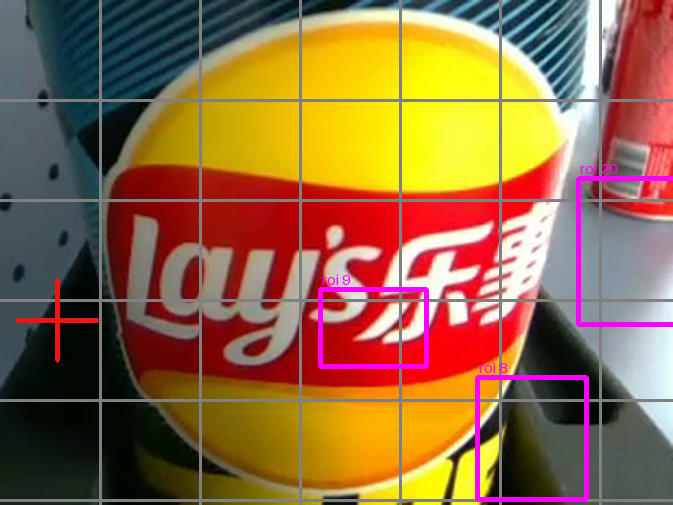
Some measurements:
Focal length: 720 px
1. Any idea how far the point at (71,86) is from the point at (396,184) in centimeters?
2.9 centimeters.
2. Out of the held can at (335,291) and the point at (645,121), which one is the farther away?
The point at (645,121).
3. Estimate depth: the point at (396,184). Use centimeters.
5.8 centimeters.
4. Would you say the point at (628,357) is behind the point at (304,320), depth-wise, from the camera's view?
Yes.
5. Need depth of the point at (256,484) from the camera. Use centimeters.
7.0 centimeters.
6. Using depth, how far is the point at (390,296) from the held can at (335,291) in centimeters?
0.5 centimeters.
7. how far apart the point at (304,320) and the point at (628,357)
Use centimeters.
31.6 centimeters.
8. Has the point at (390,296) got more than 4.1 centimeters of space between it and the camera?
Yes.
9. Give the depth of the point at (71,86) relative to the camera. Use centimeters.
5.9 centimeters.
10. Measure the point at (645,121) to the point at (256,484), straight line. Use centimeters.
42.9 centimeters.
